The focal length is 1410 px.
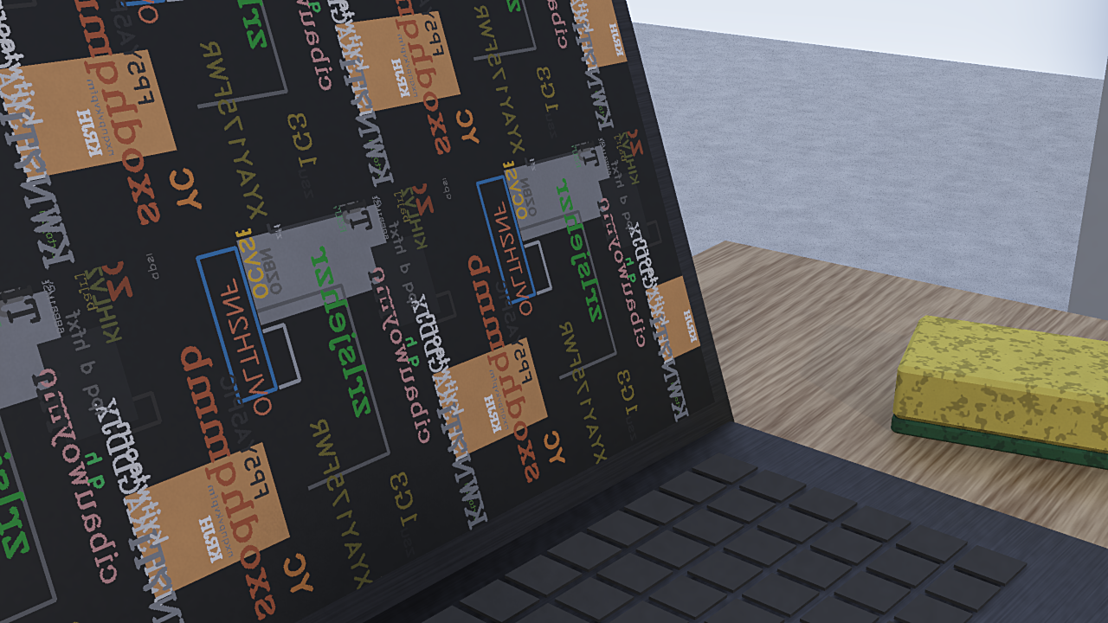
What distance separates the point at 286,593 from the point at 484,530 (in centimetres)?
7.3

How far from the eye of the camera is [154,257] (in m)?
0.352

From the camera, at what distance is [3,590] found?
31.4 cm

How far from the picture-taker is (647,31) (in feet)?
18.104

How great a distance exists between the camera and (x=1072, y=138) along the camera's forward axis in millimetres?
3904

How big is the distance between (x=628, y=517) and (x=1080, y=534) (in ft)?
0.503

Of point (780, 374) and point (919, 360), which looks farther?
point (780, 374)

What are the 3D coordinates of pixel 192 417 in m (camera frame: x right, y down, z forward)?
(-0.091, 0.027, 0.355)

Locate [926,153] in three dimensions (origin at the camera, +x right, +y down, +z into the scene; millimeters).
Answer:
(976, -414, 3688)

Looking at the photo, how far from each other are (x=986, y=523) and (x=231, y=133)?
26.1cm

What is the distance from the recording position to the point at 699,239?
2.919 meters

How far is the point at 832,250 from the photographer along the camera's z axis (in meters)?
2.868

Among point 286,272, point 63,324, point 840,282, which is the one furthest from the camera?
point 840,282

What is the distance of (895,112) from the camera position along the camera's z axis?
164.53 inches

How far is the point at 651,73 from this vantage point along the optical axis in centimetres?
468.1

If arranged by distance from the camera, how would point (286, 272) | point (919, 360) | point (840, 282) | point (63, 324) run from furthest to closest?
point (840, 282), point (919, 360), point (286, 272), point (63, 324)

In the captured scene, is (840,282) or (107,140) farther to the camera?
(840,282)

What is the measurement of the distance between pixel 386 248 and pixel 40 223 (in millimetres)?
105

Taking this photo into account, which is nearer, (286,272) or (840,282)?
(286,272)

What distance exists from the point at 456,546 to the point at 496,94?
14.3 centimetres

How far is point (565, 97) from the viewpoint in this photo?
472 millimetres

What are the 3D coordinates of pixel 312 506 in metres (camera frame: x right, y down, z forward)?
(-0.065, 0.052, 0.378)

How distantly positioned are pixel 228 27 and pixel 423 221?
8.1 cm
